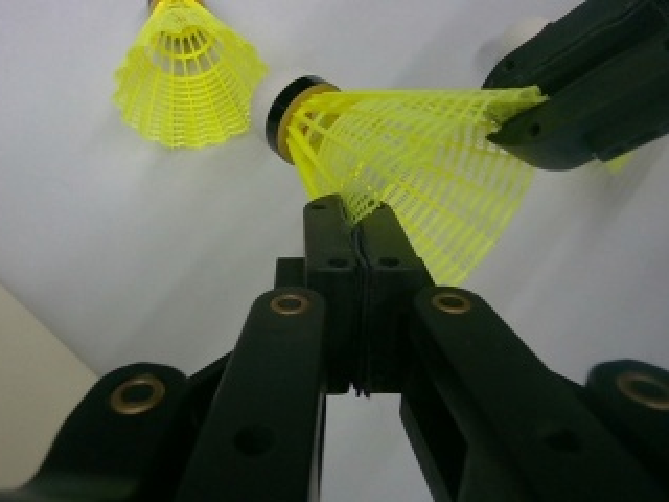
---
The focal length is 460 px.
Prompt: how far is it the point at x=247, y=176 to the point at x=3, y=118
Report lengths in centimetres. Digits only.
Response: 12.4

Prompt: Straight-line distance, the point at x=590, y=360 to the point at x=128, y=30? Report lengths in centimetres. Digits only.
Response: 27.5

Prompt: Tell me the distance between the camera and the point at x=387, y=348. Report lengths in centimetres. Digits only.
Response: 8.9

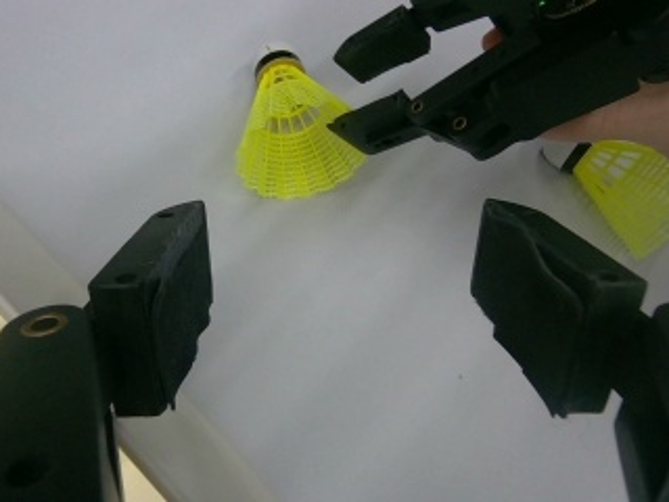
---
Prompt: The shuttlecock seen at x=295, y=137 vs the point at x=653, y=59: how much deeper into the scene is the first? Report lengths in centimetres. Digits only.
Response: 9.9

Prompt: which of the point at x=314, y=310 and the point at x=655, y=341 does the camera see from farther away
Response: point at x=314, y=310

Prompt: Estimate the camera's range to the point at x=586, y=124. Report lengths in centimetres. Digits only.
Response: 16.9

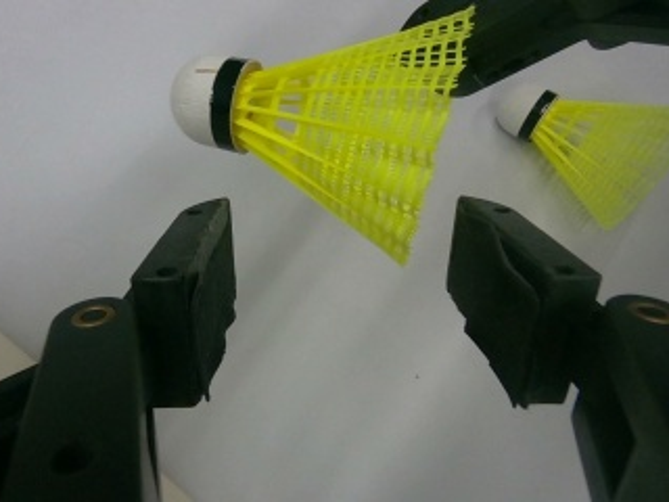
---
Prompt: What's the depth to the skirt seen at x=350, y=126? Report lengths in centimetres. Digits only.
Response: 11.3

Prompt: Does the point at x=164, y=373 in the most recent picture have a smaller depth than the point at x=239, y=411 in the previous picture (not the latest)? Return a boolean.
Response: True

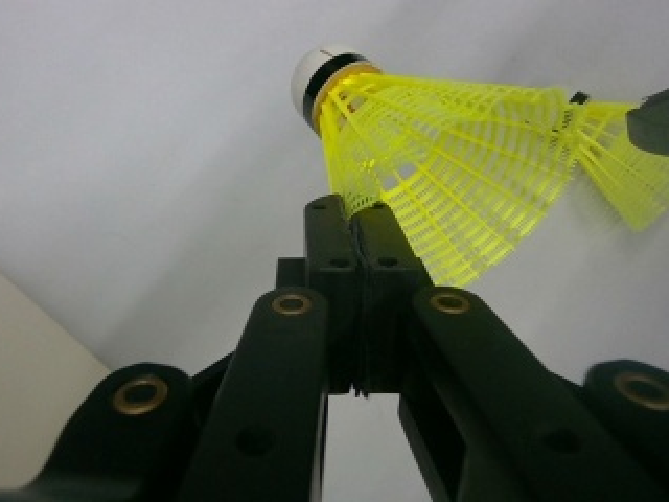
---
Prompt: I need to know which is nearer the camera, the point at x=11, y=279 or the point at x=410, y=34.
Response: point at x=11, y=279

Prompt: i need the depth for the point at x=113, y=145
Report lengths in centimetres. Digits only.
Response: 23.2

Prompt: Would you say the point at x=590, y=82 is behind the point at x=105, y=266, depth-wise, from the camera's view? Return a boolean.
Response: True

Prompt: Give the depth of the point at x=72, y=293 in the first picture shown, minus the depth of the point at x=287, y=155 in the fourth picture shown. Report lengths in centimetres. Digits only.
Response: -4.2

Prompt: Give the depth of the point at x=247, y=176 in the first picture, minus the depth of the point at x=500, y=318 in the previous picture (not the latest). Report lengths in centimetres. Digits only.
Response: 12.3

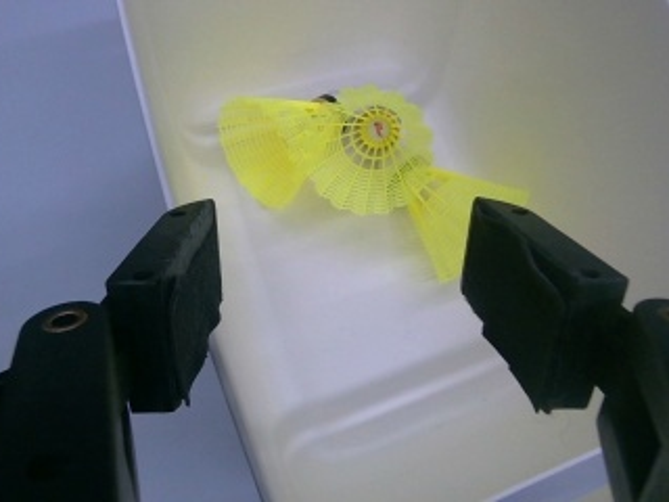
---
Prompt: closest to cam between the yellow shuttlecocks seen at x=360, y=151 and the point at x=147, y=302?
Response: point at x=147, y=302

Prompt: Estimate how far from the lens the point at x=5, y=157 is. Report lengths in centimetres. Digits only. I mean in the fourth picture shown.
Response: 22.5

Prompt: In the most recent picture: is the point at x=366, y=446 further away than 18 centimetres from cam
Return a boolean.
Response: True

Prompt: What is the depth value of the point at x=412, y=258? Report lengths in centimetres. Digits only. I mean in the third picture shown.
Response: 23.1

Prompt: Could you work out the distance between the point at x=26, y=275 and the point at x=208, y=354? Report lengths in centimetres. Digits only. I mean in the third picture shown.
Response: 17.0

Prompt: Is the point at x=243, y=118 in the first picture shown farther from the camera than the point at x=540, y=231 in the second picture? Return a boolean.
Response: True

